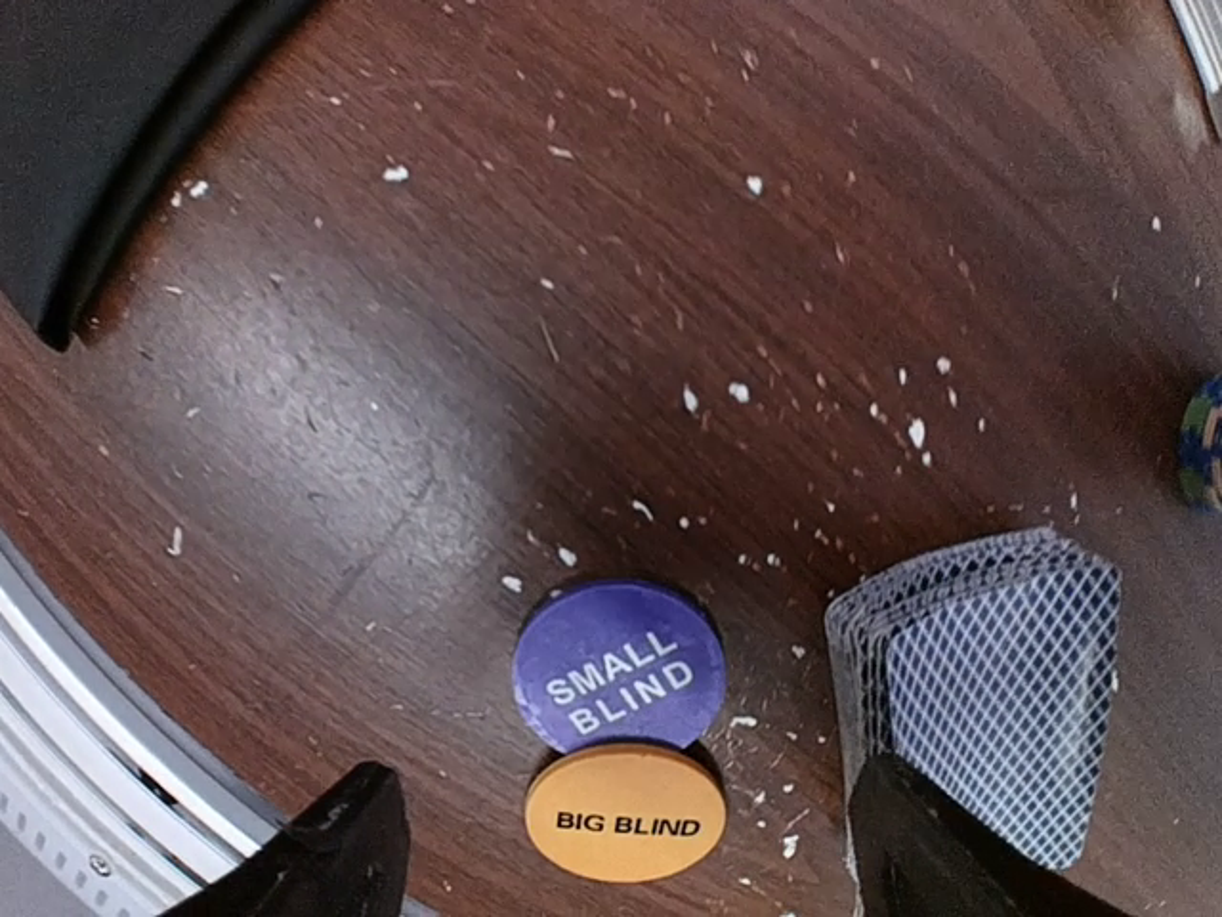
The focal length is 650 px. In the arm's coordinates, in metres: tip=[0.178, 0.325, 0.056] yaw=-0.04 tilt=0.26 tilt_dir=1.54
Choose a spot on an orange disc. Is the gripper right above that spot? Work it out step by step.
Orange disc: at (617, 812)
Going straight down, the gripper lands at: (628, 678)
Offset right in the picture ~ -0.003 m
Offset up in the picture ~ -0.037 m
Picture right, in the arm's axes = (cos(yaw), sin(yaw)) = (cos(-0.04), sin(-0.04)) = (0.999, -0.040)
Picture up, in the arm's axes = (-sin(yaw), cos(yaw)) = (0.040, 0.999)
Move = offset right * picture right + offset up * picture up = -0.003 * (0.999, -0.040) + (-0.037) * (0.040, 0.999) = (-0.004, -0.037) m
Target = tip + move = (0.178, 0.325) + (-0.004, -0.037) = (0.174, 0.288) m
Distance to move = sqrt((-0.004)**2 + (-0.037)**2) = 0.037 m
Lined up (within 0.02 m)? 0.037 >= 0.02, so no
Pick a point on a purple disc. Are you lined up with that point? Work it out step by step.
Purple disc: at (617, 660)
Going straight down, the gripper lands at: (628, 678)
Offset right in the picture ~ -0.002 m
Offset up in the picture ~ 0.005 m
Picture right, in the arm's axes = (cos(yaw), sin(yaw)) = (cos(-0.04), sin(-0.04)) = (0.999, -0.040)
Picture up, in the arm's axes = (-sin(yaw), cos(yaw)) = (0.040, 0.999)
Move = offset right * picture right + offset up * picture up = -0.002 * (0.999, -0.040) + 0.005 * (0.040, 0.999) = (-0.002, 0.005) m
Target = tip + move = (0.178, 0.325) + (-0.002, 0.005) = (0.176, 0.330) m
Distance to move = sqrt((-0.002)**2 + 0.005**2) = 0.005 m
Lined up (within 0.02 m)? 0.005 < 0.02, so yes
